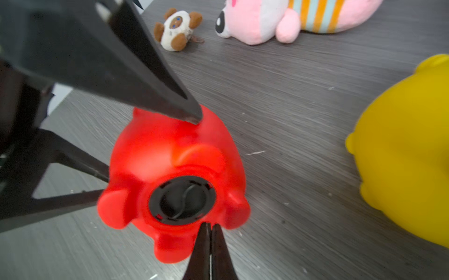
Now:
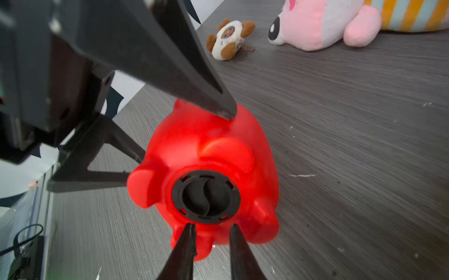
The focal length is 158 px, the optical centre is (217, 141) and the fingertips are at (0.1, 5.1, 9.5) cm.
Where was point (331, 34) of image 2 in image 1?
[267, 31]
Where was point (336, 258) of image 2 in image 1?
[283, 211]
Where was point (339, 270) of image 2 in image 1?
[286, 218]
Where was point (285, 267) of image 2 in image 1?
[249, 228]
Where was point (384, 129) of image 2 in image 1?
[307, 108]
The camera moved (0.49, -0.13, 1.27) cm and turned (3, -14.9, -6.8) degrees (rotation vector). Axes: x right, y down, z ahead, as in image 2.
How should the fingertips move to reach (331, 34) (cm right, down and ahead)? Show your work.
Same point in image 1: (267, 31)
Lens distortion: small
Corrected for the turn = (267, 31) rotated by (-3, 14.9, 6.8) degrees = (329, 39)
Disparity in y = 39 - 34 = 5 px, too small to triangulate
Depth by eye ~ 18.8 cm
Right of the camera ~ 13.7 cm
Down from the camera ~ -11.9 cm
From the fingertips = (right, down, depth) - fingertips = (13.7, -11.9, 18.8) - (0.1, 5.1, 9.5) = (13.6, -17.0, 9.3) cm
Between the fingers? no
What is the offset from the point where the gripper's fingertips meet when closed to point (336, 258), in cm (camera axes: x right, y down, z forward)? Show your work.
Same point in image 1: (283, 211)
Lens distortion: small
Corrected for the turn = (283, 211) rotated by (-3, 14.9, 6.8) degrees = (330, 245)
Disparity in y = 245 - 258 = -13 px
Pixels from centre = 245 - 141 = 104 px
Depth = (focal length * move down - pixels from centre * move ahead) / disparity = (158 * (-0.13) - 104 * 1.27) / (-13) = (-20.54 - 132.08) / (-13) = -152.62 / (-13) = 11.7 cm
Right of the camera ~ 8.9 cm
Down from the camera ~ 8.2 cm
From the fingertips = (right, down, depth) - fingertips = (8.9, 8.2, 11.7) - (0.1, 5.1, 9.5) = (8.8, 3.1, 2.2) cm
Between the fingers? no
